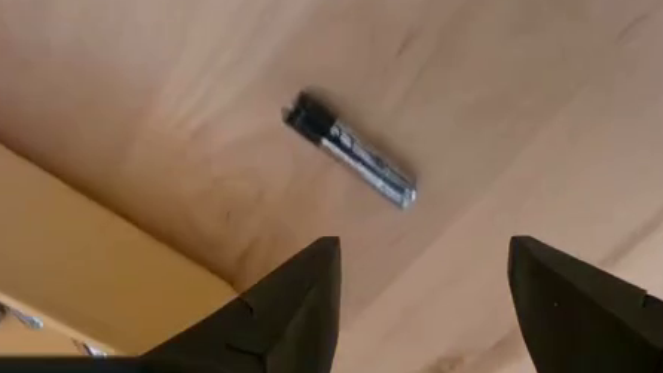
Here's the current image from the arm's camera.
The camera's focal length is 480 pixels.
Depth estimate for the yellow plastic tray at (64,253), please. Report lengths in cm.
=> That's 14.3 centimetres.
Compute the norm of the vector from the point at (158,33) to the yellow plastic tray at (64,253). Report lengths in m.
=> I'd say 0.067 metres.
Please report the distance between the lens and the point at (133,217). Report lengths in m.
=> 0.171 metres.
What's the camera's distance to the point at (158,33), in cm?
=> About 13.7 centimetres.
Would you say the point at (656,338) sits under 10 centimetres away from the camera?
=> Yes.
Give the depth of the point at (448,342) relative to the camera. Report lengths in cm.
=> It's roughly 18.2 centimetres from the lens.
